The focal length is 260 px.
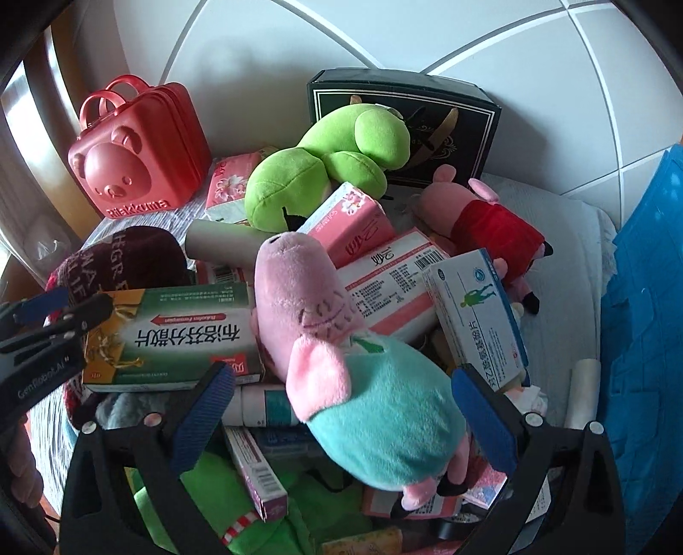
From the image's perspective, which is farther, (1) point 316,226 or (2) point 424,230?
(2) point 424,230

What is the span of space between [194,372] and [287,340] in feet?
0.230

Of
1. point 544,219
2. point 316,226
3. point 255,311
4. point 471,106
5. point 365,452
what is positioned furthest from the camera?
point 544,219

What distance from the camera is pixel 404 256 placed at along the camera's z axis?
0.227 metres

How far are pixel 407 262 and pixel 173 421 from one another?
0.676 ft

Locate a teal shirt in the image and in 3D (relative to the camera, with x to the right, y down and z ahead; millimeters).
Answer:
(362, 384), at (11, 48, 125)

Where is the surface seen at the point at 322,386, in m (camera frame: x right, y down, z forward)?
(-0.010, 0.050, 0.129)

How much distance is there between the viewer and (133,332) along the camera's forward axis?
143 mm

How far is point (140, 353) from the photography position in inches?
5.41

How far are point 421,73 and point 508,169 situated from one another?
27.6 centimetres

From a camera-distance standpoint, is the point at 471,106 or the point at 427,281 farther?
the point at 471,106

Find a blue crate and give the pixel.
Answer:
(644, 320)

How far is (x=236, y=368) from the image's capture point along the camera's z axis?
161 mm

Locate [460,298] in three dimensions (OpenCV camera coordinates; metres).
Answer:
(0.095, 0.007, 0.194)

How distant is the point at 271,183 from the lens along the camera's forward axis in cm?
22.1

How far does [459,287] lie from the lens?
0.643 feet

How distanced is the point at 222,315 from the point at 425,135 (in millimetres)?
335

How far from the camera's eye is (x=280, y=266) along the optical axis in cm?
14.1

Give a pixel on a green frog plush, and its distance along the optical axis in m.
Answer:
(324, 167), 0.235 m

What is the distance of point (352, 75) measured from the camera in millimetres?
290
